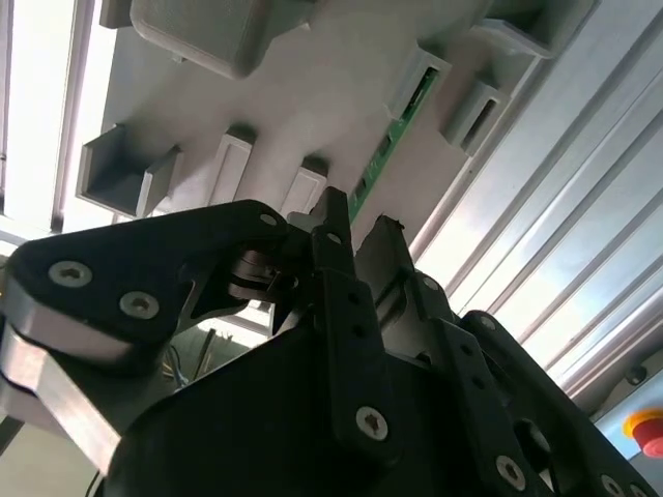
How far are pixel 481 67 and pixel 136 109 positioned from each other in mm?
195

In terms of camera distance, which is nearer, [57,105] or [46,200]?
[57,105]

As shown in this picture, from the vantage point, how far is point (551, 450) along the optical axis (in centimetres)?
9.0

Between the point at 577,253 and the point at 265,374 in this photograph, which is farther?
the point at 577,253

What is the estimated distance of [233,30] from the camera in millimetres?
91

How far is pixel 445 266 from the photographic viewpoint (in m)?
0.29

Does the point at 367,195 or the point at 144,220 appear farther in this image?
the point at 367,195

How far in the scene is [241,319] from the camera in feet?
1.08

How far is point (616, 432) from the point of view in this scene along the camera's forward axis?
324mm

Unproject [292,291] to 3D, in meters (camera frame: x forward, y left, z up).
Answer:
(0.114, 0.010, -0.013)

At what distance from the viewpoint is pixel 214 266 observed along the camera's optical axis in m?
0.10

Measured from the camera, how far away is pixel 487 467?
66mm

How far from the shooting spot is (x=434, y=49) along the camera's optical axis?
0.22 meters

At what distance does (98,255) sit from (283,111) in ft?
0.57

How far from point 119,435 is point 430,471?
5.0 centimetres

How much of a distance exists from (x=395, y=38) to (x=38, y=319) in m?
0.21

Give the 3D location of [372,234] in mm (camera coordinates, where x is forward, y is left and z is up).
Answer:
(155, -16, 4)
